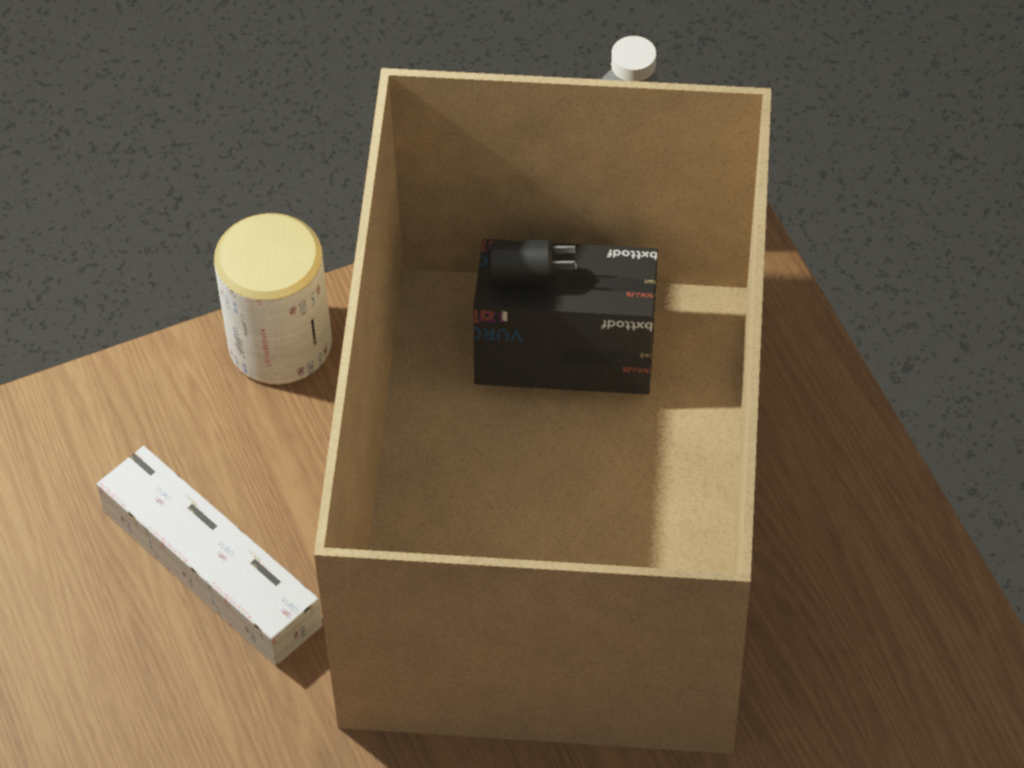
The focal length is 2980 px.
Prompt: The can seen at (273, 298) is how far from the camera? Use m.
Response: About 2.02m.

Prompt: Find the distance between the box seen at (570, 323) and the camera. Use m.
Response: About 2.04m.

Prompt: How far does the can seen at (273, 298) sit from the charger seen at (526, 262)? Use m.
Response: About 0.17m.

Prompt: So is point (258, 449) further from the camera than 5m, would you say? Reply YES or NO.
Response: NO.

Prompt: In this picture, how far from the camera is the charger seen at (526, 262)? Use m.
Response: About 2.03m.

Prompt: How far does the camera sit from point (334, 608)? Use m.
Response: About 1.83m.

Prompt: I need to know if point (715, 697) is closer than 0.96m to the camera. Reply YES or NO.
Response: NO.

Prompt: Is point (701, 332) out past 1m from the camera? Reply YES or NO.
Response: YES.

